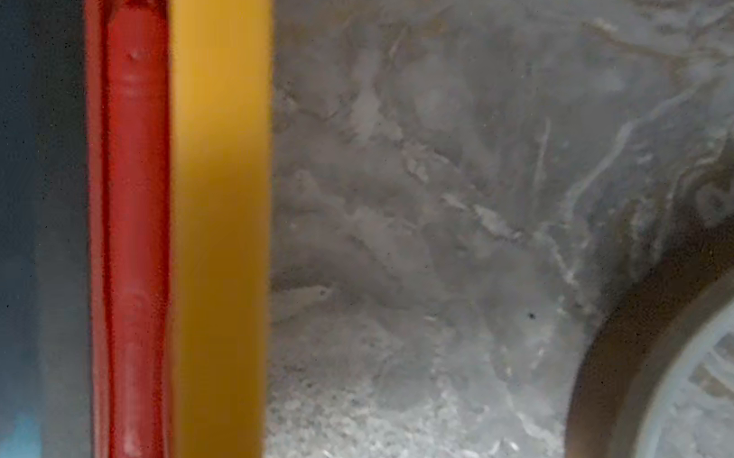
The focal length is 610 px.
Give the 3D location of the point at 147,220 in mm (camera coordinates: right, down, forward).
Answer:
(-38, -1, 99)

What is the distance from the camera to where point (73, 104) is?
0.322 ft

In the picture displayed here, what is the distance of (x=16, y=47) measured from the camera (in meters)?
0.095

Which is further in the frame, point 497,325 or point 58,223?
point 497,325

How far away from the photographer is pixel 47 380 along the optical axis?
10.4 cm

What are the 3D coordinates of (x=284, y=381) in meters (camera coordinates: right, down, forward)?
(-0.018, 0.030, 0.125)

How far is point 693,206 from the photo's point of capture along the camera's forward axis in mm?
134

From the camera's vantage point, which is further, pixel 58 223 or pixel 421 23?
pixel 421 23

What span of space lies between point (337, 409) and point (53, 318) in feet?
0.198

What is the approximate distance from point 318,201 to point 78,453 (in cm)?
6.6

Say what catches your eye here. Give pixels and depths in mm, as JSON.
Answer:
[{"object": "red stylus", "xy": [135, 265], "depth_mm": 99}]

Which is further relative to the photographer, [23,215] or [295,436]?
[295,436]

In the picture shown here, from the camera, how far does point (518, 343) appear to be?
13.3cm

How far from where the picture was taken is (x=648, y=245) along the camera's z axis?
0.134 metres

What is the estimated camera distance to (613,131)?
13.0 centimetres

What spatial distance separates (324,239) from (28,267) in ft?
0.188

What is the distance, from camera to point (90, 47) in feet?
0.318

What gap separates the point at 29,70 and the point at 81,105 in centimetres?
1.1
